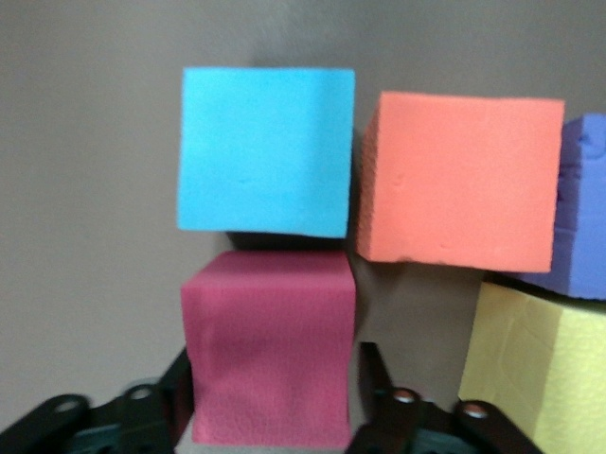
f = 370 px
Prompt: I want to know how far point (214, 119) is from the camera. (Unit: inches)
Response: Approx. 5 in.

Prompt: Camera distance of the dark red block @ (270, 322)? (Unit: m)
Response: Approx. 0.12 m.

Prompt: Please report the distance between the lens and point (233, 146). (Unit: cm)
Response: Approx. 13 cm.

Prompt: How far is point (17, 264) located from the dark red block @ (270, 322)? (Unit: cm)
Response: Approx. 16 cm.

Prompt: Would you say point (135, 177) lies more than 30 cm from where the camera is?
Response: No.

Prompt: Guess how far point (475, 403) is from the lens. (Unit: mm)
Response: Approx. 106 mm.

